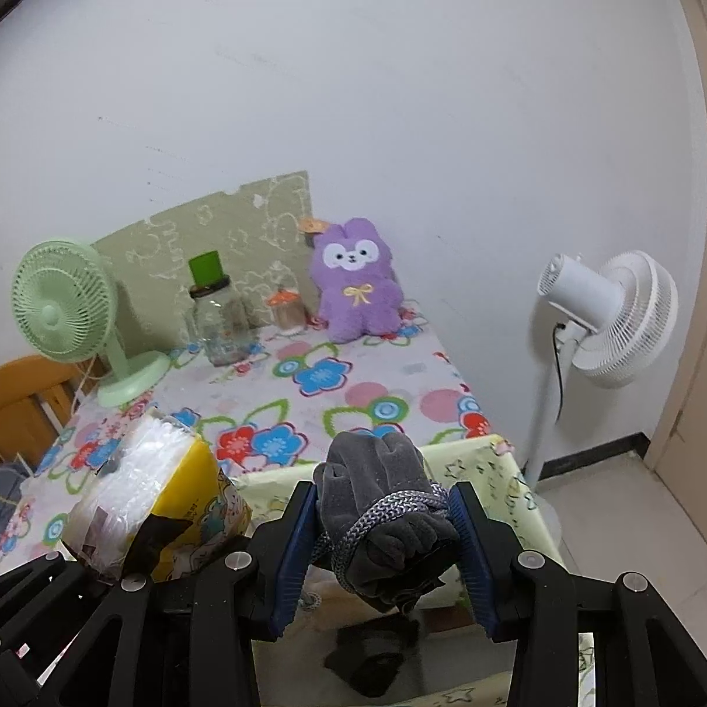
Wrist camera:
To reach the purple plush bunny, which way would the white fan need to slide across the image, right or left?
left
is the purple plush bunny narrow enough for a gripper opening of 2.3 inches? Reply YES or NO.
NO.
